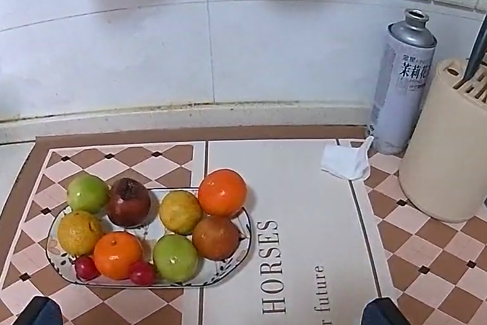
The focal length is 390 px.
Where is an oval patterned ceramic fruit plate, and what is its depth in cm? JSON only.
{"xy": [211, 271], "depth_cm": 47.9}
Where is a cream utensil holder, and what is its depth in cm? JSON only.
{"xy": [462, 141], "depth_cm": 42.1}
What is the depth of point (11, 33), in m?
0.544
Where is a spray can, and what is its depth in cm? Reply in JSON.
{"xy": [410, 44], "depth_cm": 47.5}
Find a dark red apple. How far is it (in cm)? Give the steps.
Position in the image: (131, 198)
Edges: (109, 202), (151, 202)
Span in the image = 151 − 109 = 42 px
Physical span ≈ 5.6 cm
Distance from the camera = focal length × physical span / span in the image = 390 × 5.6 / 42 = 52.0 cm
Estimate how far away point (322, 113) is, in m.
0.663
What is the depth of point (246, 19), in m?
0.543
